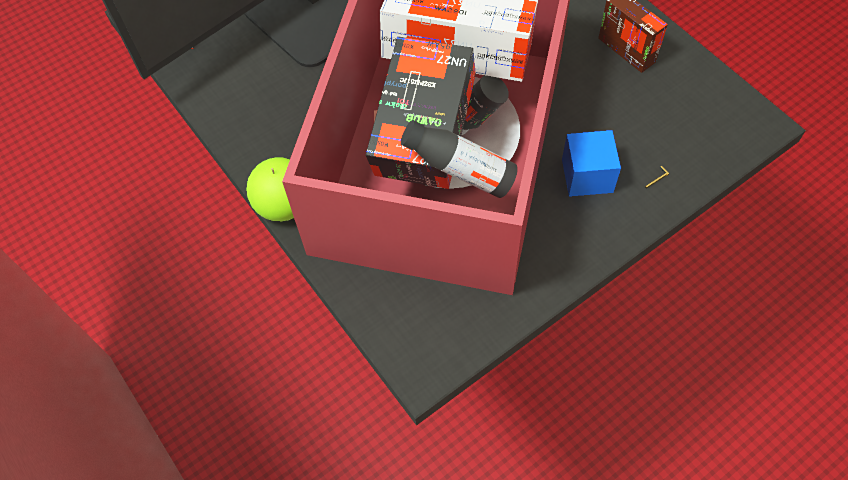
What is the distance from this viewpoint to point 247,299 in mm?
2036

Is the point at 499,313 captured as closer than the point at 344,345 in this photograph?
Yes

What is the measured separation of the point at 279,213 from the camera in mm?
1034

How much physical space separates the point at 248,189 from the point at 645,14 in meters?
0.568

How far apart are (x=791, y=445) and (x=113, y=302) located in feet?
5.205

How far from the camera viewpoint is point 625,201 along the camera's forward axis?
1.076 m

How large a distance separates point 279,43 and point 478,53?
33.1 cm

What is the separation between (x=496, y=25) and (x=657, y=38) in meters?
0.256

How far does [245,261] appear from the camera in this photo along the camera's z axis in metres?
2.086

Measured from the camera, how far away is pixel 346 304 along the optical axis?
1021mm

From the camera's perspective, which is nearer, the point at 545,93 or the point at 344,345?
the point at 545,93

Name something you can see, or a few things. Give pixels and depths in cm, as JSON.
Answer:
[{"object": "bottle", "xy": [484, 101], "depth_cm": 104.8}]

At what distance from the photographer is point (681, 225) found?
1073 millimetres

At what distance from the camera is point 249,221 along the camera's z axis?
7.023 feet

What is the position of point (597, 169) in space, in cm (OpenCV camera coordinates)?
(21.2, -8.6, 103.3)

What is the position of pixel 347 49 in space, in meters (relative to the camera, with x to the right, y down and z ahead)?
(-0.093, -0.231, 1.025)

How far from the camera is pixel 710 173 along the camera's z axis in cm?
109.2

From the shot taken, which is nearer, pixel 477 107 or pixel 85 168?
pixel 477 107
